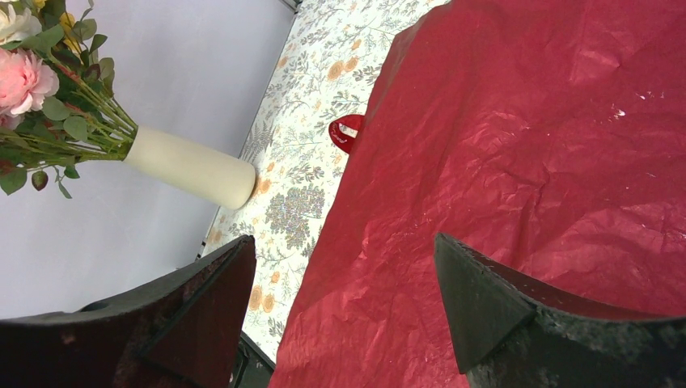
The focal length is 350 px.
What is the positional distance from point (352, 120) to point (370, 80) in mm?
72

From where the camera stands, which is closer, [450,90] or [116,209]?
[450,90]

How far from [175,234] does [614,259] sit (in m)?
0.82

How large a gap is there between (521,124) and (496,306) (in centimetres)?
28.9

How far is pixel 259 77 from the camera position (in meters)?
0.86

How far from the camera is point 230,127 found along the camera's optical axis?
33.12 inches

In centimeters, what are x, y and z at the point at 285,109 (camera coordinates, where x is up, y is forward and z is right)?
(17.6, 69.5, -12.2)

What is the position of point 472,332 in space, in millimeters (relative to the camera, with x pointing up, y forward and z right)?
(-40, 103, 37)

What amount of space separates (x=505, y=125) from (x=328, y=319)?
0.29 m

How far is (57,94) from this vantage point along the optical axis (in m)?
0.45

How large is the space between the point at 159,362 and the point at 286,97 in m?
0.68

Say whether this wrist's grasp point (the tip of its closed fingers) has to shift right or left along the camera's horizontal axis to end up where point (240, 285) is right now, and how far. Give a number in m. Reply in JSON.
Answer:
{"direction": "left", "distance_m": 0.037}

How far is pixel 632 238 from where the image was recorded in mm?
245

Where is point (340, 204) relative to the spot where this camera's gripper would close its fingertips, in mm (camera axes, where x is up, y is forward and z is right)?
(10, 330, -7)

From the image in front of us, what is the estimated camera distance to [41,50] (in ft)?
1.36

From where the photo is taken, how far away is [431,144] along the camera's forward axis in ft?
1.29

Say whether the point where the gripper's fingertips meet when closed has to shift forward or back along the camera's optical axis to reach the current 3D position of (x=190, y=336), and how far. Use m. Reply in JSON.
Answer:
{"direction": "back", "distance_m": 0.062}

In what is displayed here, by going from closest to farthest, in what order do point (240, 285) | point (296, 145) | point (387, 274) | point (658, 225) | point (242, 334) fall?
point (240, 285)
point (658, 225)
point (387, 274)
point (242, 334)
point (296, 145)

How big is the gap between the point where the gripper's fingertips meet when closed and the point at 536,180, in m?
0.23

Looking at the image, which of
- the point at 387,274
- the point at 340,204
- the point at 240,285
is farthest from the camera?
the point at 340,204

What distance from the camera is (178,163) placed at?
22.92 inches

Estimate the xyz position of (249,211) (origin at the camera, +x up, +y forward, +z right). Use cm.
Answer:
(-2.6, 66.1, -18.3)

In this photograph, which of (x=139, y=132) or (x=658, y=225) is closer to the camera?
(x=658, y=225)

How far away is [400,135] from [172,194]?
590mm

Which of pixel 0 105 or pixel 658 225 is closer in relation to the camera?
pixel 658 225

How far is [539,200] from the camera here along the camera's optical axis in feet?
0.97

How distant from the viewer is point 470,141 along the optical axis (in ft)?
1.17
